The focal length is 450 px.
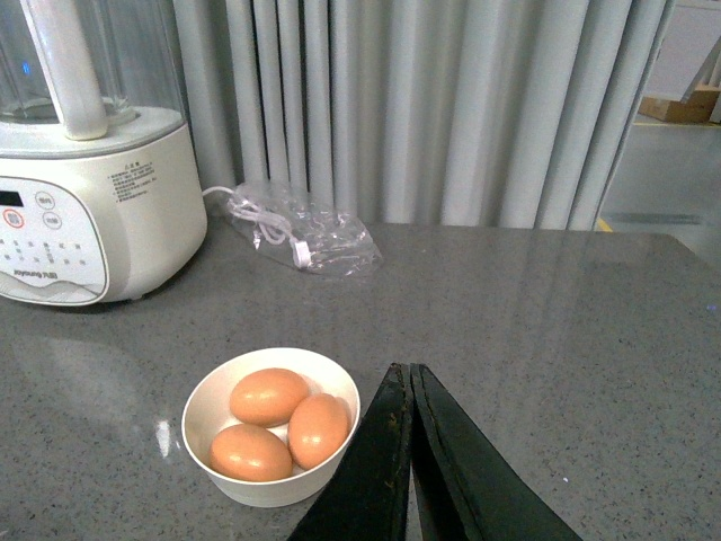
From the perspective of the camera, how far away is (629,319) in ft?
1.566

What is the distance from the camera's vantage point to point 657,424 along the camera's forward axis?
0.353m

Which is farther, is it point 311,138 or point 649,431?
point 311,138

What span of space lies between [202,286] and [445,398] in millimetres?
476

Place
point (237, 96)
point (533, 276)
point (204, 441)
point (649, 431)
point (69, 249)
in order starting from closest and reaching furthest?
1. point (204, 441)
2. point (649, 431)
3. point (69, 249)
4. point (533, 276)
5. point (237, 96)

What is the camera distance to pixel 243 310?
0.479 metres

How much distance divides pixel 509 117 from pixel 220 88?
1.311 feet

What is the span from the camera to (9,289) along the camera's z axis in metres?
0.438

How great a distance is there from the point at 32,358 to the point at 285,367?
0.818 ft

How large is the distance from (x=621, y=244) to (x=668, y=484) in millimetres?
401

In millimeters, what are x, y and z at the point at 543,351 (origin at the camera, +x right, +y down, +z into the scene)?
(176, 72, 430)

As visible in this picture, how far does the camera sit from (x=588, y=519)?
0.287 m

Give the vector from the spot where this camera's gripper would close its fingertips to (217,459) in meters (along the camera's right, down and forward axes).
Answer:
(-0.097, 0.092, 0.179)

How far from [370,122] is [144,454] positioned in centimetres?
49.0

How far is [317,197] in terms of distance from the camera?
0.660m

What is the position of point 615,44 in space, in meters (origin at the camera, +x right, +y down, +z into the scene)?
(0.304, -0.276, 0.530)

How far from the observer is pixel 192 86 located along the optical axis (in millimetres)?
579

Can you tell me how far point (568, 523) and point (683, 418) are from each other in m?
0.154

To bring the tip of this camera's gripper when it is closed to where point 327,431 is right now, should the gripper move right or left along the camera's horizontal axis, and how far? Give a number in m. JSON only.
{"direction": "left", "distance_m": 0.030}

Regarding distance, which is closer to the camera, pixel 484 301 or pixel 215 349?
pixel 215 349

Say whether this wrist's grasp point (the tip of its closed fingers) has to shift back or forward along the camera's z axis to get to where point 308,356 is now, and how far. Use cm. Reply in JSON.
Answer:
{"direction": "forward", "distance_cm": 25.0}

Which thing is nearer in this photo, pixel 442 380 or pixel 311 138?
pixel 442 380

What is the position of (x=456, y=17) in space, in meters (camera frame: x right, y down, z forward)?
(0.121, -0.327, 0.563)

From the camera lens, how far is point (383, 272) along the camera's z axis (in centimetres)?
55.4

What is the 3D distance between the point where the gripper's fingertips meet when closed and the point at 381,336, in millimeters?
347

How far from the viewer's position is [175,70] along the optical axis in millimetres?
544

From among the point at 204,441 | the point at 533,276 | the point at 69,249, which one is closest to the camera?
the point at 204,441
